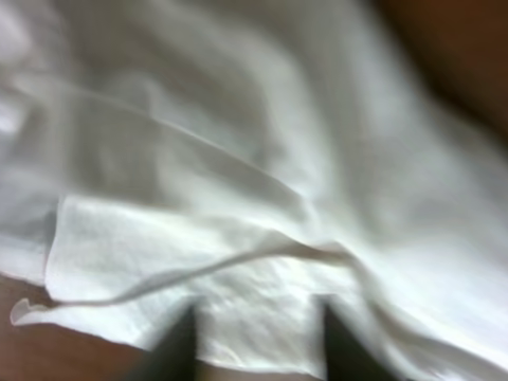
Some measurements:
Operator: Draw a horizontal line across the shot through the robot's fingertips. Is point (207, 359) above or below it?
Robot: Point (207, 359) appears below the robot's fingertips in the shot.
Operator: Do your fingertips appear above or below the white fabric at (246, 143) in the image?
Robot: The fingertips appear below the white fabric at (246, 143) in the image.
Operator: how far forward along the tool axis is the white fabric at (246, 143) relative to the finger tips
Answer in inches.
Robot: The white fabric at (246, 143): 2 in.
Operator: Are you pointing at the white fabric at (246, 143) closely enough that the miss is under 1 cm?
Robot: No.
